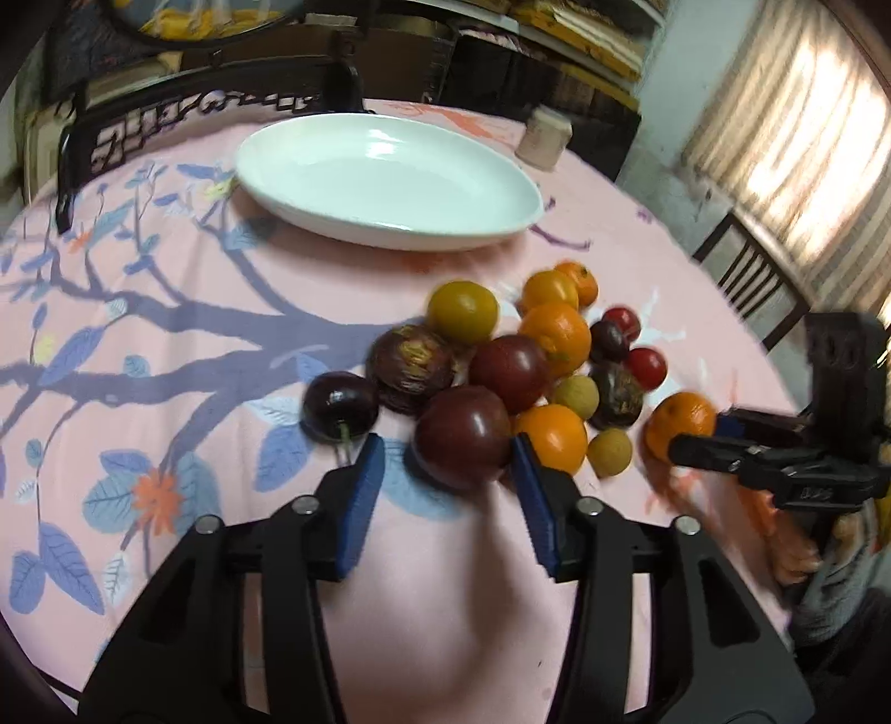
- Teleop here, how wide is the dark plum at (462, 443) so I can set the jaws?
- roughly 35 millimetres
